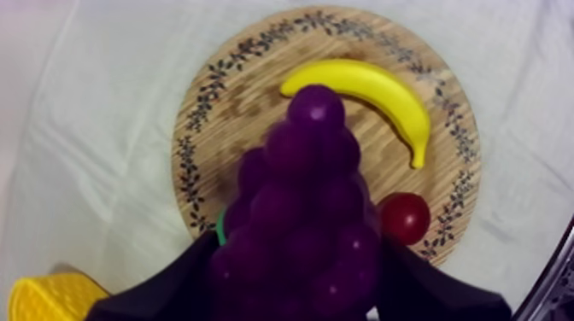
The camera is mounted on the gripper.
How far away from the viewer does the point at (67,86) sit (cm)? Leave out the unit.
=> 37.4
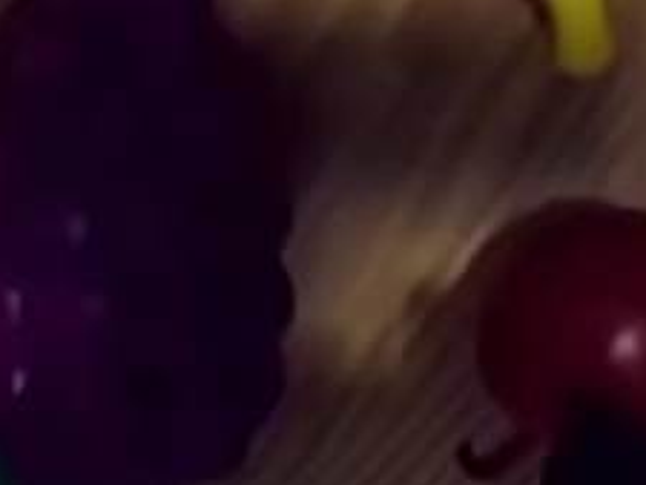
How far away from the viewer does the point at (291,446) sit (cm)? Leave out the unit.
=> 25.4
